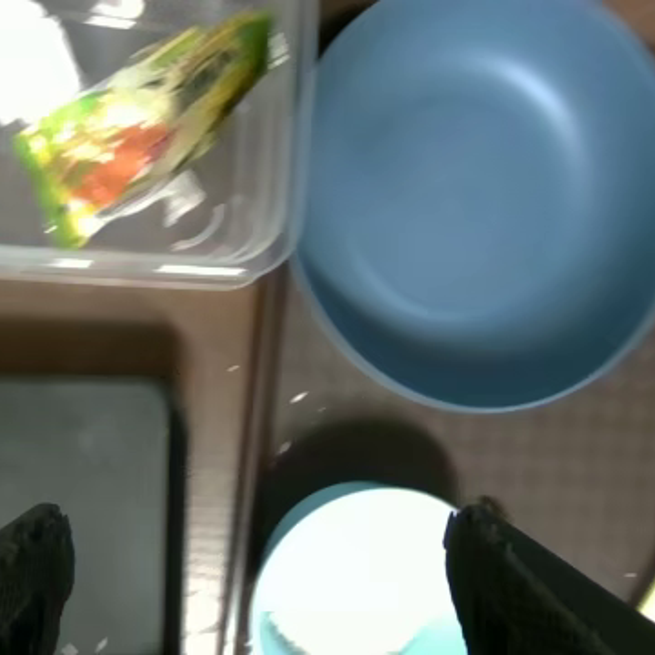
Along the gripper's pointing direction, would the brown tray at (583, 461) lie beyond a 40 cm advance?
No
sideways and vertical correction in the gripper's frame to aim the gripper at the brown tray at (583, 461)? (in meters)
0.190 m to the right, then 0.148 m down
